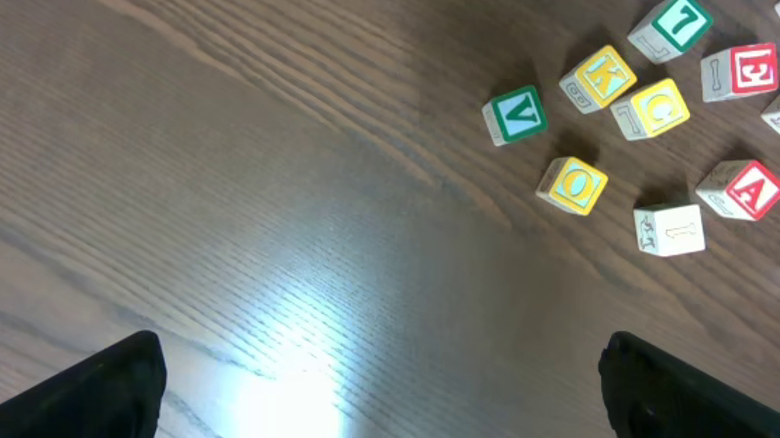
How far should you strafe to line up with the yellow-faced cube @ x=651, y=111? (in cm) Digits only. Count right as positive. 17.7
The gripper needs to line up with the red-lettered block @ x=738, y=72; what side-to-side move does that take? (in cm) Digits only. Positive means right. 23.2
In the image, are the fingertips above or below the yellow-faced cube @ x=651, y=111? below
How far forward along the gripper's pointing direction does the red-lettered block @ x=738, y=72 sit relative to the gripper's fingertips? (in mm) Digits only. 226
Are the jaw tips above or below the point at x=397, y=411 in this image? above
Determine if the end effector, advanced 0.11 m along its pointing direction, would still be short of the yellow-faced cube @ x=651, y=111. yes
